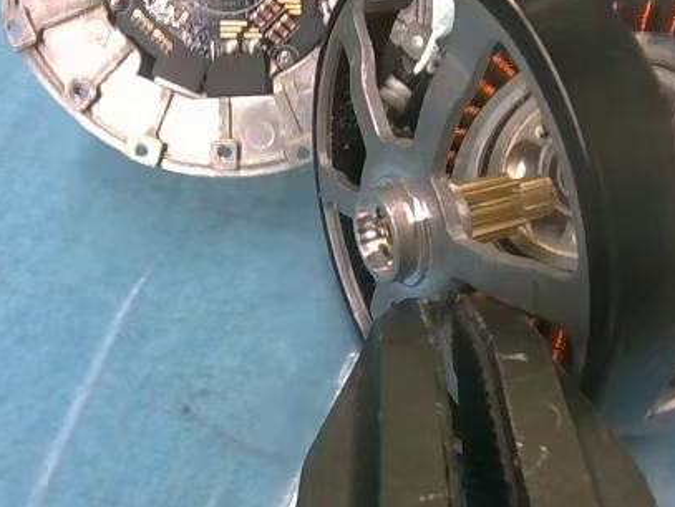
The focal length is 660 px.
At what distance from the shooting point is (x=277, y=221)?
0.15 meters

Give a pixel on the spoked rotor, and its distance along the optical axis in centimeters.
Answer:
(398, 217), 10.0 centimeters

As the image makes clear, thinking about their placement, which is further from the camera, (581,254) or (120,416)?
(120,416)

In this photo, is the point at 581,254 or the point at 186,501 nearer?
the point at 581,254

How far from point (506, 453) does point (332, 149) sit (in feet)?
0.26

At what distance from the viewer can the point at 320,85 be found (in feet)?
0.41

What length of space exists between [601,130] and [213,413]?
0.316 feet

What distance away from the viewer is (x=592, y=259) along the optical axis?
7.1 centimetres

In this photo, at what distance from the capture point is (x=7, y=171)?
0.17 meters

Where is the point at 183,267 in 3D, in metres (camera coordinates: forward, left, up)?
(0.152, 0.035, -0.003)

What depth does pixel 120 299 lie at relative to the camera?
151mm

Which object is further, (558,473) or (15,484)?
(15,484)

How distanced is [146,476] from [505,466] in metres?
0.09

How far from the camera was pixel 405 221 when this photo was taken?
10.0 cm

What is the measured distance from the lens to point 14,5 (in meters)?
0.14

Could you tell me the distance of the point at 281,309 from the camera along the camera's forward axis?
14.4 centimetres

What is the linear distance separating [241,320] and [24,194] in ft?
0.23

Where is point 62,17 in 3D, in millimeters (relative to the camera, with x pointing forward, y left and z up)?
(138, 57, 49)
